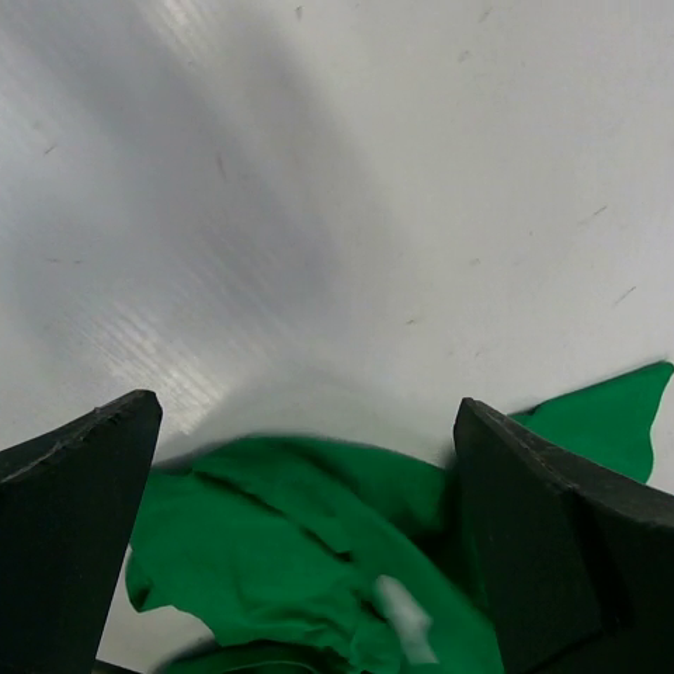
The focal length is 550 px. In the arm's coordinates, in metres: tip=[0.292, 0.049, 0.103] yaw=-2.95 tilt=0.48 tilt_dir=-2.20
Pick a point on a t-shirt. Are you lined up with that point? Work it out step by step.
T-shirt: at (301, 563)
Going straight down, the gripper lands at: (233, 269)
Gap right in the image ≈ 0.019 m
Gap up in the image ≈ -0.177 m
Image right, in the arm's axes = (cos(yaw), sin(yaw)) = (cos(-2.95), sin(-2.95)) = (-0.982, -0.190)
Image up, in the arm's axes = (-sin(yaw), cos(yaw)) = (0.190, -0.982)
Move = gap right · image right + gap up · image up = 0.019 · (-0.982, -0.190) + (-0.177) · (0.190, -0.982) = (-0.052, 0.170) m
New position = tip + move = (0.292, 0.049) + (-0.052, 0.170) = (0.240, 0.219) m
Distance to move = √((-0.052)² + 0.170²) = 0.178 m
Lined up (within 0.02 m)? 0.178 ≥ 0.02, so no
